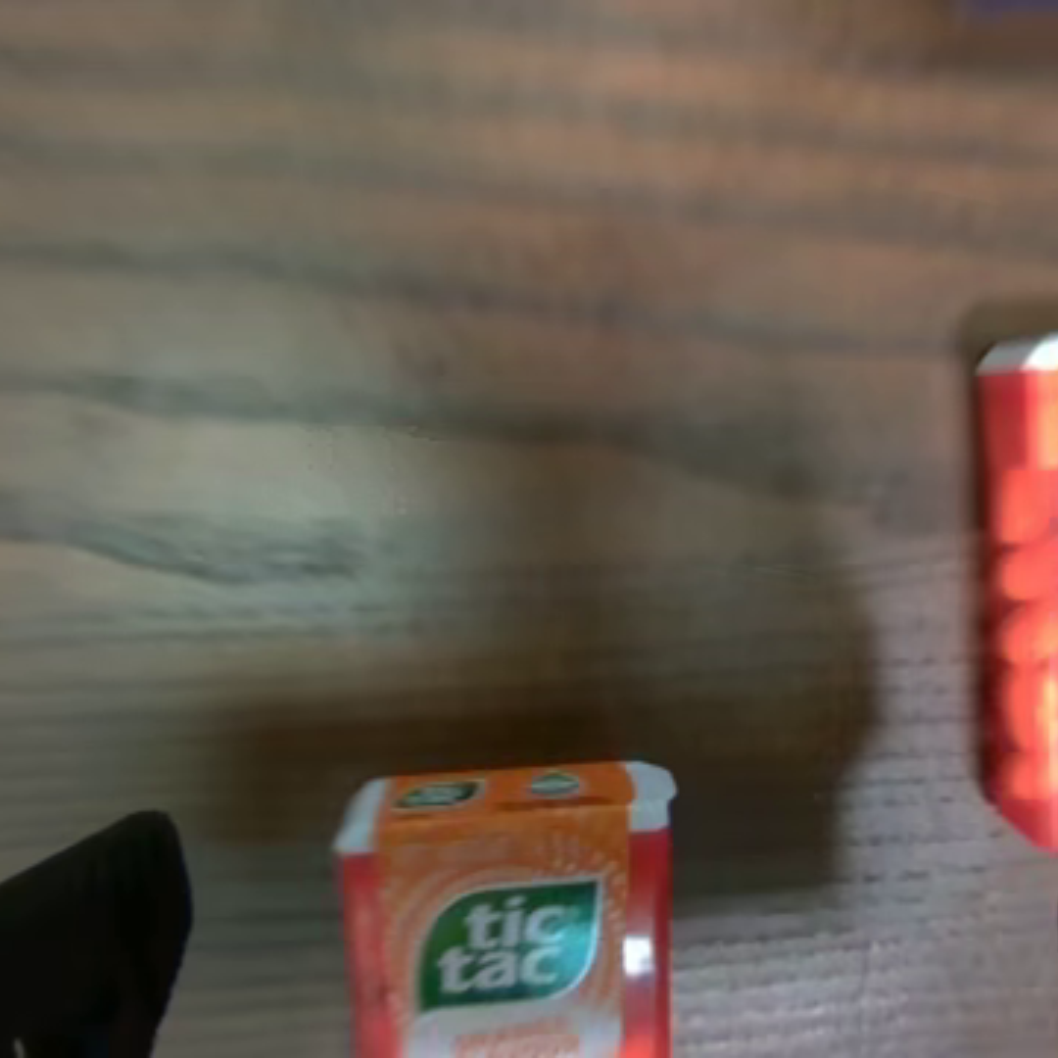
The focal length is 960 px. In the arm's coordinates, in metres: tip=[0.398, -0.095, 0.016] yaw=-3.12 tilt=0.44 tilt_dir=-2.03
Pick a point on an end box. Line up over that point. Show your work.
End box: at (504, 918)
Spot straight below the gripper: (593, 839)
Error right in the picture ~ -0.009 m
Error up in the picture ~ -0.009 m
Picture right, in the arm's axes = (cos(yaw), sin(yaw)) = (cos(-3.12), sin(-3.12)) = (-1.000, -0.022)
Picture up, in the arm's axes = (-sin(yaw), cos(yaw)) = (0.022, -1.000)
Move = error right * picture right + error up * picture up = -0.009 * (-1.000, -0.022) + (-0.009) * (0.022, -1.000) = (0.009, 0.009) m
Goal = tip + move = (0.398, -0.095) + (0.009, 0.009) = (0.407, -0.086) m
Length of the move = sqrt(0.009**2 + 0.009**2) = 0.013 m
Already lined up (within 0.02 m)? 0.013 < 0.02, so yes
